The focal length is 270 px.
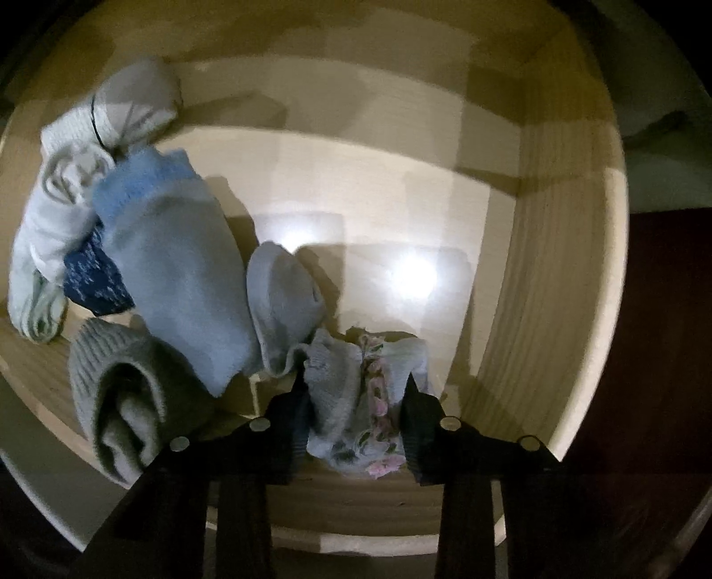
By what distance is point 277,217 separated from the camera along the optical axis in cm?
12.4

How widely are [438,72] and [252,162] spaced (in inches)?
4.83

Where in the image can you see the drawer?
(556, 267)

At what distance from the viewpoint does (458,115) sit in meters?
0.12

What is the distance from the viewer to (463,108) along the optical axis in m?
0.12

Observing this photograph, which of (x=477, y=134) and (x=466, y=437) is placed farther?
(x=477, y=134)

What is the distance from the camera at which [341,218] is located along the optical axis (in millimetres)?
125

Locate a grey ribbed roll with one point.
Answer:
(120, 392)

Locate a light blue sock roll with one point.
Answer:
(178, 276)

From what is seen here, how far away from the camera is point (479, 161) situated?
12.4 cm

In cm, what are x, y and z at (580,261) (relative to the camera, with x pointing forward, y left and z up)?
(8.3, -9.3, 1.7)

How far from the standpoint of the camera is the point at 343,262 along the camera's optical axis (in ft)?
0.42

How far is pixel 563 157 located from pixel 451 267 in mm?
86

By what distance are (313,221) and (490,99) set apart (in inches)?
5.34

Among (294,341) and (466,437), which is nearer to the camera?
(466,437)

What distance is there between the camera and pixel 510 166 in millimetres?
125

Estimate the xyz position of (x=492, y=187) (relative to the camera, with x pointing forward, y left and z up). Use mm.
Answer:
(126, -76, 62)

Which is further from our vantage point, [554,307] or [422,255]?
[422,255]

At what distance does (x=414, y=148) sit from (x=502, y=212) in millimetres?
58

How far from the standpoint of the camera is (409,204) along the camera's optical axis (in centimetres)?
12.6
